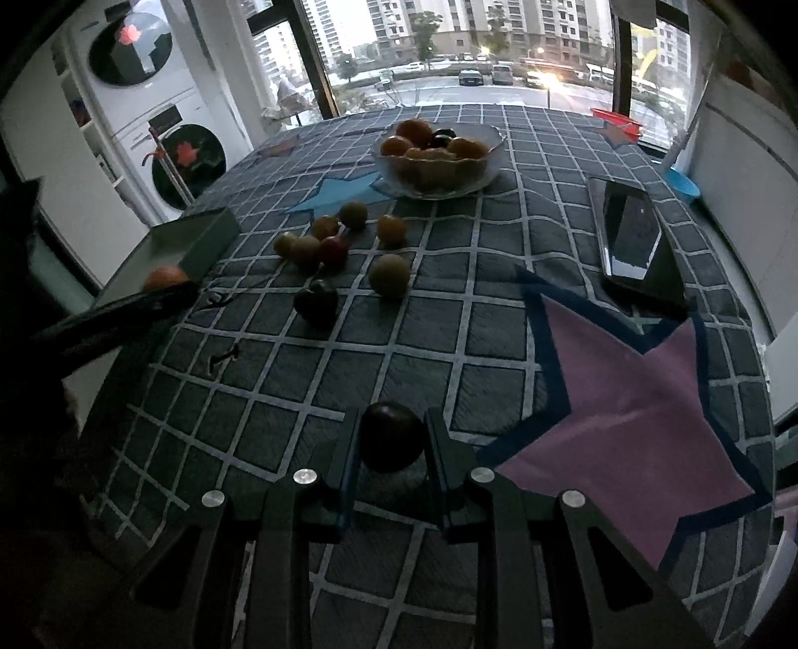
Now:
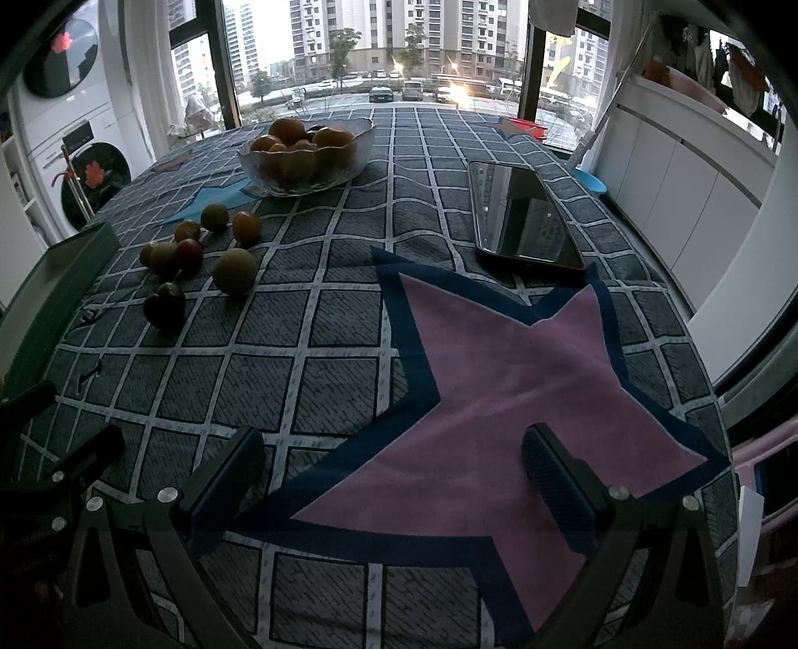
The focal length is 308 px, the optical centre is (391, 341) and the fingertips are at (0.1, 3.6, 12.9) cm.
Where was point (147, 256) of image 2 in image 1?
[287, 249]
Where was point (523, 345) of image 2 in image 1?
[636, 371]
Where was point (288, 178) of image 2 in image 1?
[427, 185]
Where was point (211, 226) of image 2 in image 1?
[349, 223]
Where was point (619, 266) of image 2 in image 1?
[715, 301]
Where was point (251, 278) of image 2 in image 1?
[405, 283]
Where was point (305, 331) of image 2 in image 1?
[462, 340]
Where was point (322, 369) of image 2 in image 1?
[478, 376]
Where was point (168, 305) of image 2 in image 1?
[323, 302]
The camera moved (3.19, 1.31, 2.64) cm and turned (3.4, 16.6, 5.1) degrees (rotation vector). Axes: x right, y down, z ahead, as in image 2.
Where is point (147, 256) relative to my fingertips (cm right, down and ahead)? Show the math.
Match in image 1: (287, 249)
Lens distortion: too large to triangulate
Estimated depth ≈ 18.2 cm
Right of the camera ≈ -19.6 cm
Down from the camera ≈ -6.8 cm
From the fingertips = (right, down, depth) - fingertips = (-19.6, -6.8, 18.2) - (0.1, 3.6, 12.9) = (-19.7, -10.4, 5.3) cm
Between the fingers? no
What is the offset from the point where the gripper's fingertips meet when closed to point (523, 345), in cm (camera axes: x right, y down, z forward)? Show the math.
Match in image 1: (636, 371)
Lens distortion: noticeable, but triangulation still works here
Without the rotation = (636, 371) rotated by (-3.4, -16.6, -5.1) degrees = (518, 368)
Disparity in y = 368 - 345 = 23 px
Pixels from centre = 368 - 341 = 27 px
Depth = (focal length · move down - pixels from centre · move ahead) / disparity = (308 · 1.31 - 27 · 2.64) / 23 = (403.48 - 71.28) / 23 = 332.2 / 23 = 14.4 cm
Right of the camera ≈ 6.6 cm
Down from the camera ≈ 0.2 cm
From the fingertips = (right, down, depth) - fingertips = (6.6, 0.2, 14.4) - (0.1, 3.6, 12.9) = (6.5, -3.4, 1.5) cm
Between the fingers? no
